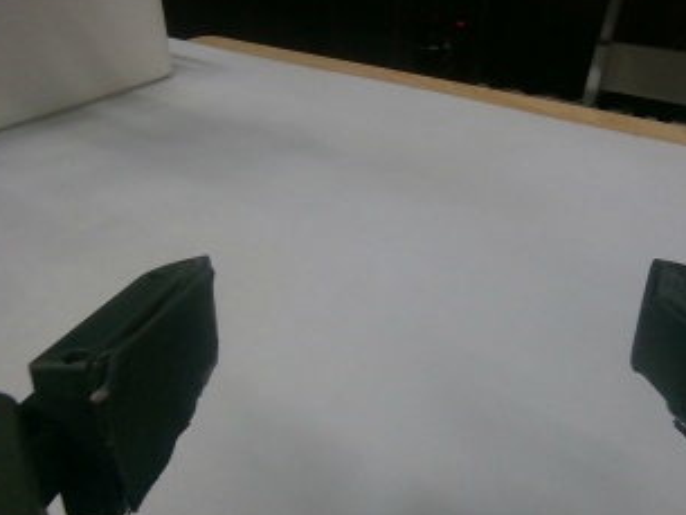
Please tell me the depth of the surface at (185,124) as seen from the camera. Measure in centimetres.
40

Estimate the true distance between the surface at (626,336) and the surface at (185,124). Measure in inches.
14

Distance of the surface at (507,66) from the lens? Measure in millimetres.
1666

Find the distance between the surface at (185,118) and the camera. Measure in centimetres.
41

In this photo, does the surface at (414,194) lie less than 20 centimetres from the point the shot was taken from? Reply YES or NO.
NO

